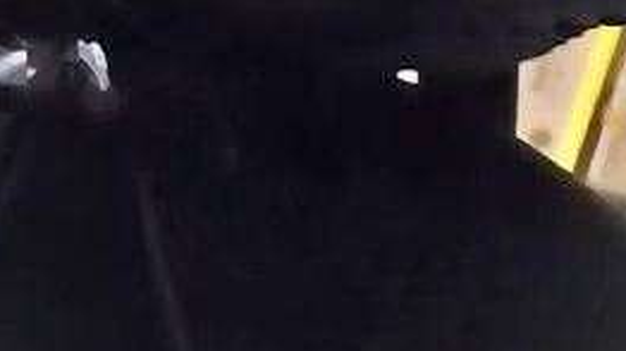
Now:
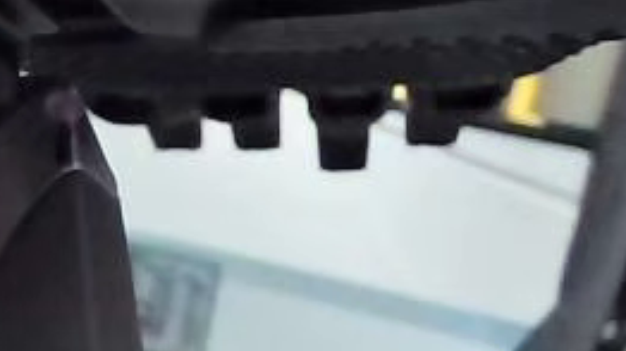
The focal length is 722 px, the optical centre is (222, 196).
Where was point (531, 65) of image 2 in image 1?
on the gripper
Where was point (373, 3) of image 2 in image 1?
on the gripper
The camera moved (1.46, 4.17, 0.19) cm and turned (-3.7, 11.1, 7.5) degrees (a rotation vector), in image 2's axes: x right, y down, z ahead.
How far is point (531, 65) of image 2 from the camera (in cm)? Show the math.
In image 1: it moves with the camera, so can't triangulate
Depth ≈ 7.6 cm
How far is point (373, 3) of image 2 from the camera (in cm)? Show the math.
In image 1: it moves with the camera, so can't triangulate
Depth ≈ 6.4 cm
